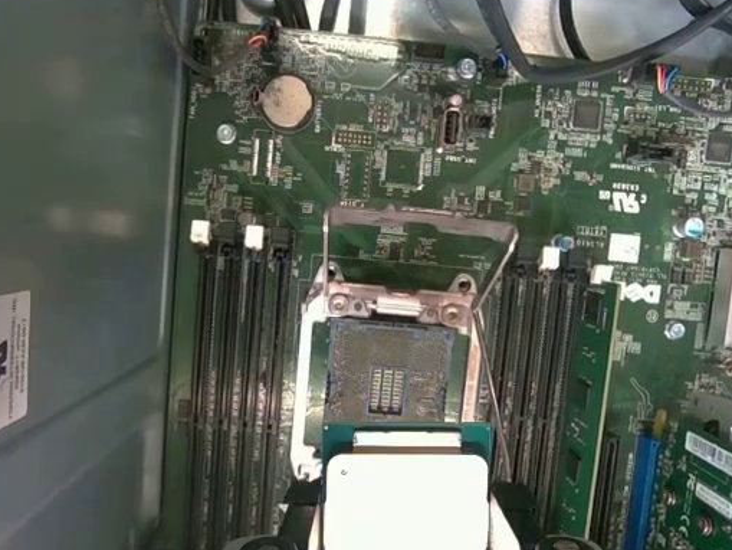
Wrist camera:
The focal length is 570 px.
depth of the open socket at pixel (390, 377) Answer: Approximately 23.8 centimeters
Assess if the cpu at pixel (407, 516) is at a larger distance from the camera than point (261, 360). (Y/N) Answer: N
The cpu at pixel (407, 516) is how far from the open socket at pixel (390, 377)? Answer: Approximately 9.8 centimeters
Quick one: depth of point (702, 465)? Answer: Approximately 20.5 centimeters
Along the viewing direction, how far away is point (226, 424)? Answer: Approximately 23.8 centimeters
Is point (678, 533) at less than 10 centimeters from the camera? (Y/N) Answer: N
